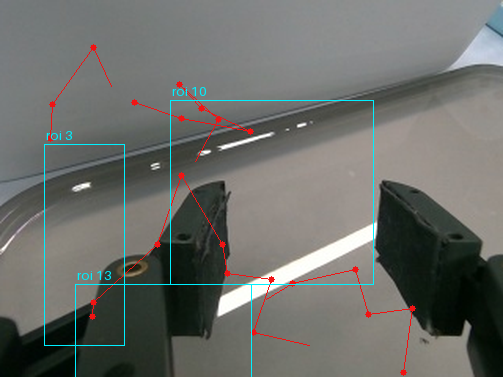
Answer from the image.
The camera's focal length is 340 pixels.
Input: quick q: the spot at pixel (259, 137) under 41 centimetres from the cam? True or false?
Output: True
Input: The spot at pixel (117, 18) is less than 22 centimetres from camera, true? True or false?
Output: True
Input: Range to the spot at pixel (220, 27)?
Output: 11.6 centimetres
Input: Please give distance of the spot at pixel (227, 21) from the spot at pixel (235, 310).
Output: 9.8 centimetres
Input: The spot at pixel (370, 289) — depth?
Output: 12.6 centimetres
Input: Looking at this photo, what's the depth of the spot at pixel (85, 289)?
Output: 11.6 centimetres
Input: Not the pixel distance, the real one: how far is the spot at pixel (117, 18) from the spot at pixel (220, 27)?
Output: 3.3 centimetres
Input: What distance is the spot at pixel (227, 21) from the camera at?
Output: 11.5 centimetres
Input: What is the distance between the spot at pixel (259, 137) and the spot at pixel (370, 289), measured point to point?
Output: 8.3 centimetres
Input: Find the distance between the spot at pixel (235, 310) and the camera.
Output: 11.7 centimetres
